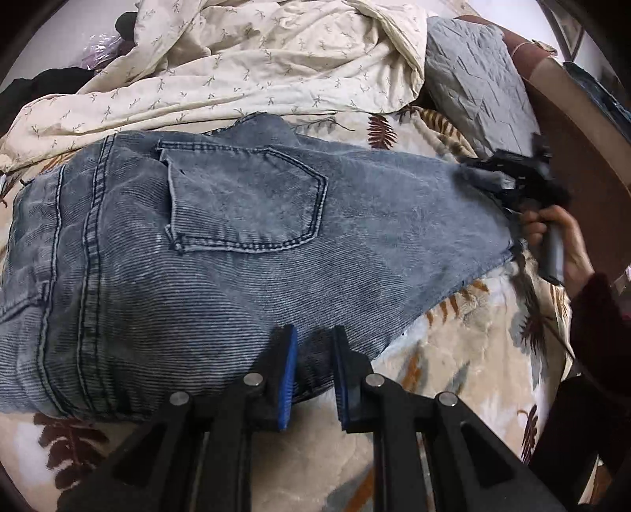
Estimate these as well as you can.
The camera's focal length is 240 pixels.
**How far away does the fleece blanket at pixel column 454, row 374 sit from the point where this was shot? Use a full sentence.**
The range from the camera to the fleece blanket at pixel column 454, row 374 is 5.6 in.

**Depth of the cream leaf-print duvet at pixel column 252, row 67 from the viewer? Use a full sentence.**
In this image, the depth of the cream leaf-print duvet at pixel column 252, row 67 is roughly 11.0 in.

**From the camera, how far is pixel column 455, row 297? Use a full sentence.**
The camera is separated from pixel column 455, row 297 by 6.7 in.

